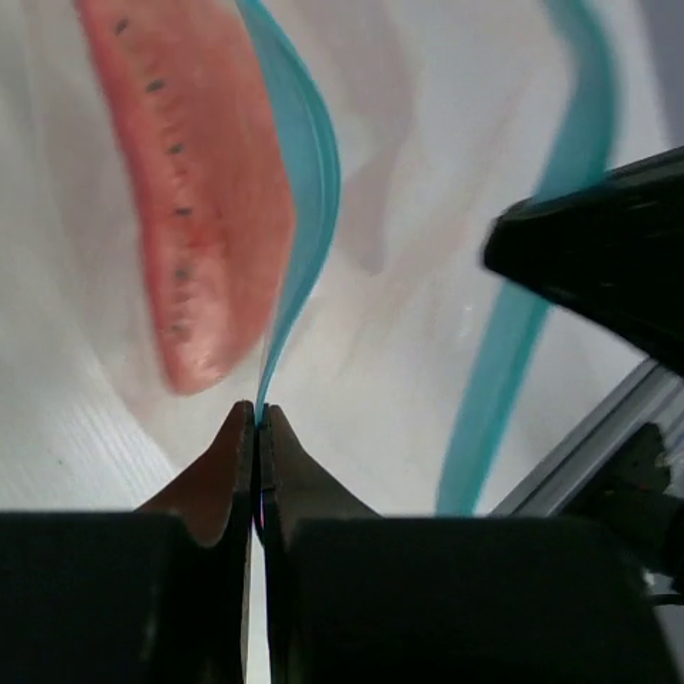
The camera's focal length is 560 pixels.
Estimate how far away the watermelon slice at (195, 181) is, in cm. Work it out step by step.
Real size ~ 7.6 cm
Edges: (134, 196), (281, 161)
Size in pixels = sqrt((281 - 134)**2 + (196 - 161)**2) = 151 px
Depth = focal length * real size / size in pixels = 560 * 7.6 / 151 = 28.2 cm
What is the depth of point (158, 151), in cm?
25.8
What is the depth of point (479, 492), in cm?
40.2
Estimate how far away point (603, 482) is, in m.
0.472
